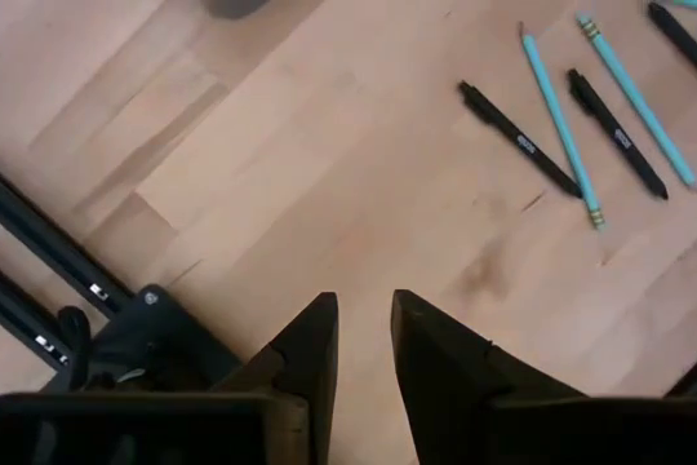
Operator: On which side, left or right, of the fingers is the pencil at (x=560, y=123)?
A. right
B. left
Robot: A.
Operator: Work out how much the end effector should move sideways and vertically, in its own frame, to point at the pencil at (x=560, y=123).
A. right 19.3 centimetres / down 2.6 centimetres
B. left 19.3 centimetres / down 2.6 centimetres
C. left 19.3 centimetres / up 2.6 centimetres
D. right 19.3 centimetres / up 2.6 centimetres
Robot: D.
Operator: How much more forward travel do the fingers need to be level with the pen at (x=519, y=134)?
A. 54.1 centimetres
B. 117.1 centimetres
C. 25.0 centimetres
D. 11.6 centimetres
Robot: C.
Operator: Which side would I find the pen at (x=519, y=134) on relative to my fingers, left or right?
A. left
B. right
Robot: B.
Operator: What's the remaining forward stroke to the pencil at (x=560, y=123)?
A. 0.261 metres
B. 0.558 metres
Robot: A.
